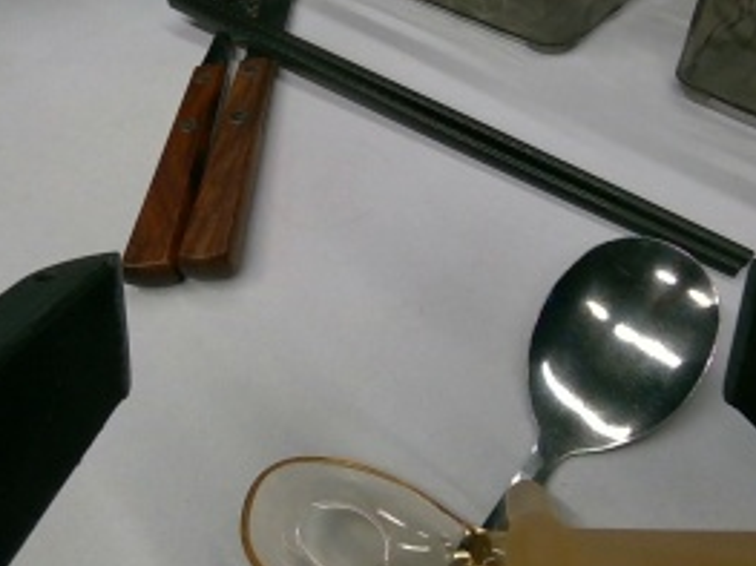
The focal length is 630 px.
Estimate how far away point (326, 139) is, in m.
0.212
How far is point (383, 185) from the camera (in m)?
0.194
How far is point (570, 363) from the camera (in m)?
0.139
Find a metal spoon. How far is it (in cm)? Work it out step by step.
Pixel: (622, 346)
Edge pixels: (623, 239), (623, 446)
Size in the image = 446 - 239 = 207 px
True size: about 4.5 cm
Distance = focal length * true size / size in the image = 630 * 4.5 / 207 = 13.7 cm
